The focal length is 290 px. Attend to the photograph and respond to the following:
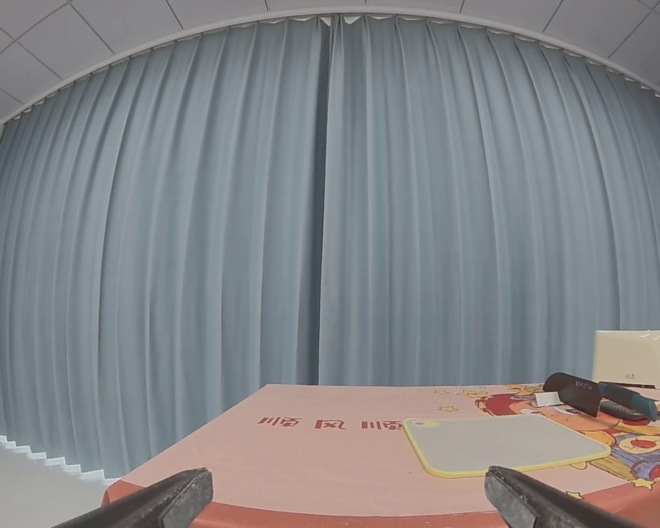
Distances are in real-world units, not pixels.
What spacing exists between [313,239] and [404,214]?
0.42 m

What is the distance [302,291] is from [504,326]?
0.91m

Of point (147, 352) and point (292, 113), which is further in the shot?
point (292, 113)

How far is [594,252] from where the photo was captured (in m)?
1.22

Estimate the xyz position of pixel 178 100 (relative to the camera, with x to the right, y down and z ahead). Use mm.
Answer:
(-876, -1002, 1572)

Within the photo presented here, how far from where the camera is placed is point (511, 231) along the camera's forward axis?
1286mm

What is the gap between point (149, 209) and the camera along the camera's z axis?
1.43m

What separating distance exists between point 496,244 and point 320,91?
1.17 meters

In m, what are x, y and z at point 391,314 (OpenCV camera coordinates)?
(0.268, 0.217, 1.248)

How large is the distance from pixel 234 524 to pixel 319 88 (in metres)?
1.77

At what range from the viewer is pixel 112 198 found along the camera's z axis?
1.48 m

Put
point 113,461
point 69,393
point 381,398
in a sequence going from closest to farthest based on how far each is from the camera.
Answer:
point 381,398, point 113,461, point 69,393

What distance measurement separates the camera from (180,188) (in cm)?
143.9

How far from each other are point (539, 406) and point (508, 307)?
846 mm

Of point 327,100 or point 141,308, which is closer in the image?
point 141,308

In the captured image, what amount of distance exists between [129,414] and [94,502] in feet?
1.74

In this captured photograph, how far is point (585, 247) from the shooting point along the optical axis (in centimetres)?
123.1

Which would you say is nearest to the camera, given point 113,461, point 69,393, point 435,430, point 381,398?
point 435,430

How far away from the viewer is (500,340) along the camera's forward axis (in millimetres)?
1153

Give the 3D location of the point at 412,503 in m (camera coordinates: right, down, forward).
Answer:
(0.072, 0.202, 0.191)

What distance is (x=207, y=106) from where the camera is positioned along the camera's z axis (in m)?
1.53

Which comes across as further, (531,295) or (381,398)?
(531,295)

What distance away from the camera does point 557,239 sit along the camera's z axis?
4.121 feet
